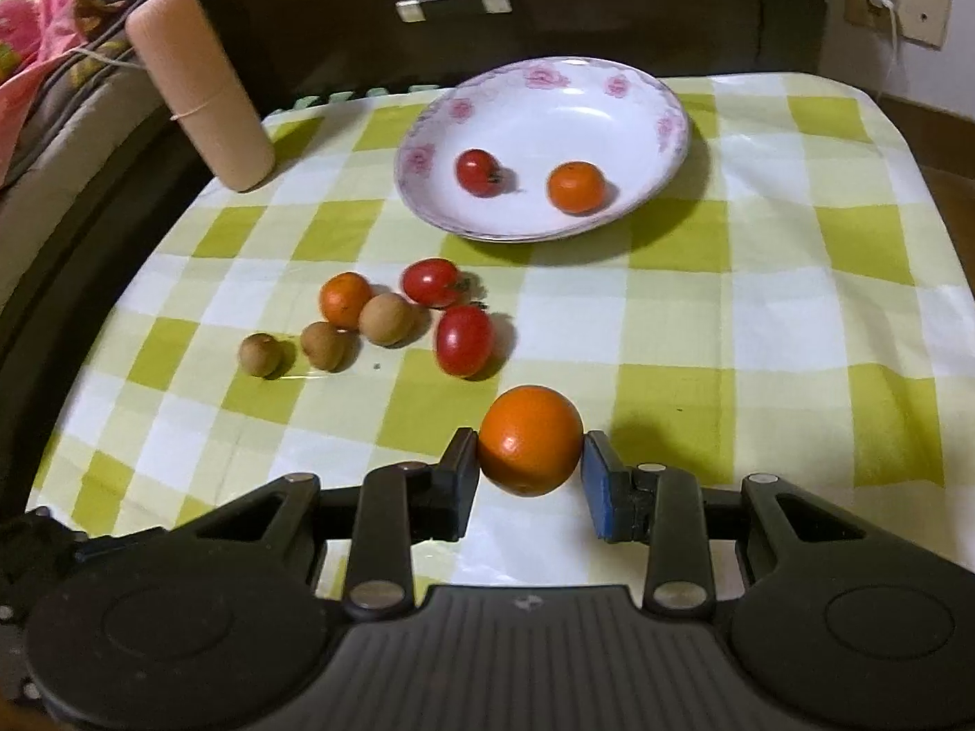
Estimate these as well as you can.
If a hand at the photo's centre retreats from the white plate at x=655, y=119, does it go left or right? left
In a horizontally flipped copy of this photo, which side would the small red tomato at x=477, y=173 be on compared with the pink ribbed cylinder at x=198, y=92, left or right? left
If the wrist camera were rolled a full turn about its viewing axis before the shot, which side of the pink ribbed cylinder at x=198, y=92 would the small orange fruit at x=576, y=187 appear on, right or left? right
